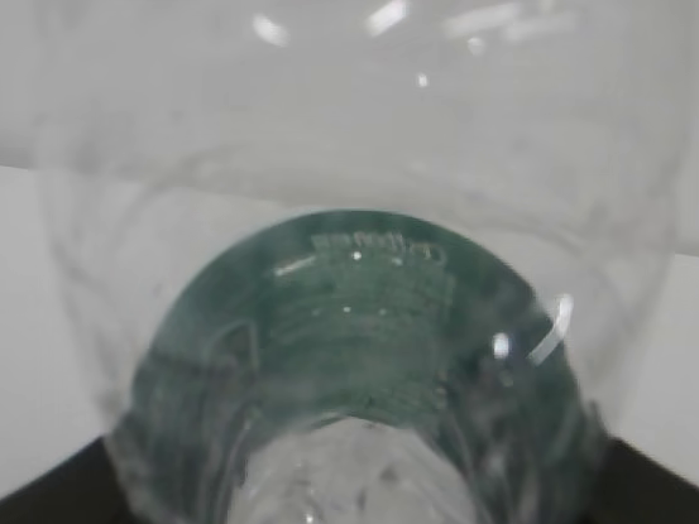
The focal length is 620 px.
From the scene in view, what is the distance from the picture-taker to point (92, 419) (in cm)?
24.8

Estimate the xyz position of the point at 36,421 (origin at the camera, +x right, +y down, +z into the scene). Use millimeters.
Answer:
(-120, 61, 245)

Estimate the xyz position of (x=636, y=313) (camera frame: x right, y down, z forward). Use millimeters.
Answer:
(156, 28, 340)

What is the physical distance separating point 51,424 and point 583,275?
0.932 ft

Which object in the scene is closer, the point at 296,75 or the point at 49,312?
the point at 49,312

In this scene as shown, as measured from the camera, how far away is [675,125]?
36.9 centimetres

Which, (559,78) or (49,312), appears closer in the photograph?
(49,312)

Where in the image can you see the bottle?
[352,361]

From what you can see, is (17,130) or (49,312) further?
(17,130)

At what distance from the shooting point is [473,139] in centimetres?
37.7

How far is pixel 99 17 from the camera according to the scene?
0.354m

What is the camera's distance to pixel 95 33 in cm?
35.8

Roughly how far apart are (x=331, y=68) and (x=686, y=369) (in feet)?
0.812

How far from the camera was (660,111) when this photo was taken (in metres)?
0.365

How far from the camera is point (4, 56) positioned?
14.67 inches

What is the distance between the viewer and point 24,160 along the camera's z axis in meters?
0.418

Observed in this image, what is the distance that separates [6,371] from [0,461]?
4.6cm

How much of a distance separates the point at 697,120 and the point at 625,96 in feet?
0.153
